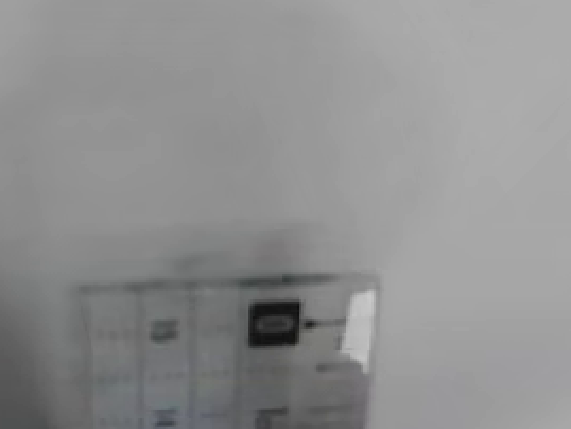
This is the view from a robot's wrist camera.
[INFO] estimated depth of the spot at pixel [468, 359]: 0.118m.
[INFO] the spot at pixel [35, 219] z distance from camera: 0.100m.
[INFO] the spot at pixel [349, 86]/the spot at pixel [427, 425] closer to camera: The spot at pixel [349, 86].
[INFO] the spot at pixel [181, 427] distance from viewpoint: 0.111m.
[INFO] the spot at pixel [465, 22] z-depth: 0.101m.
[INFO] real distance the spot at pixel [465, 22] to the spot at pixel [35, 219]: 0.045m.
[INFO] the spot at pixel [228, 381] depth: 0.110m.
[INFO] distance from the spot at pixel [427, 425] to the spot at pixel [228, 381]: 0.026m.
